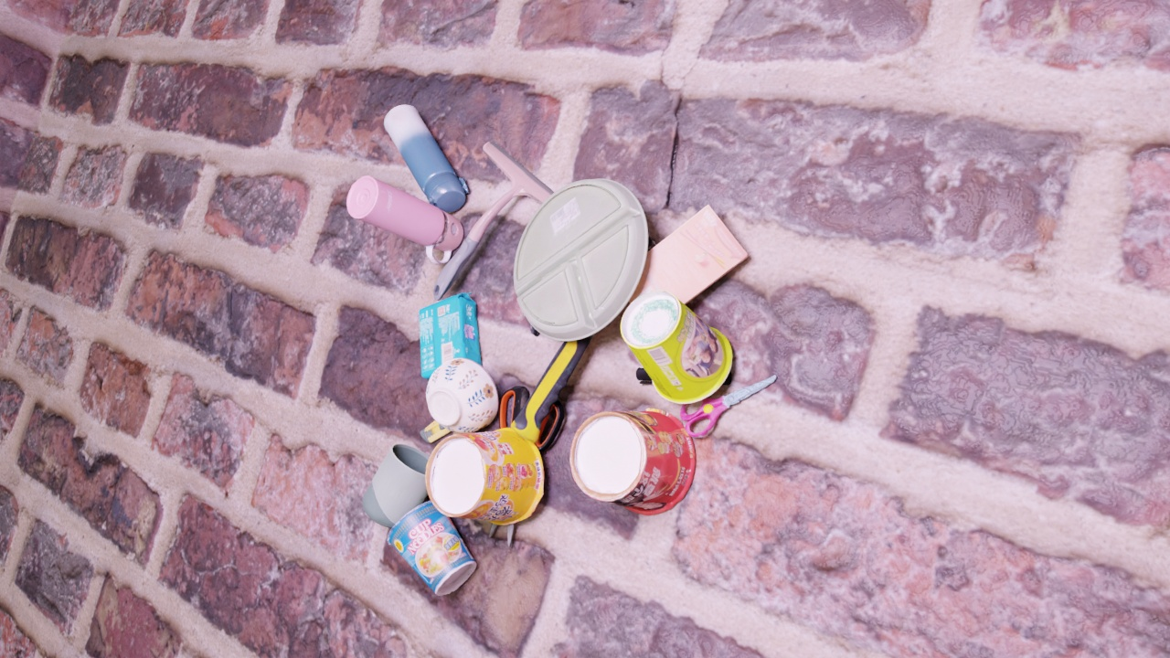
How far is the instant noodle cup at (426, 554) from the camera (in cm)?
121.3
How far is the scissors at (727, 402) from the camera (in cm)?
104.2
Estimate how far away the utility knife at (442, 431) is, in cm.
128.5
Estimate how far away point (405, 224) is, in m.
1.25
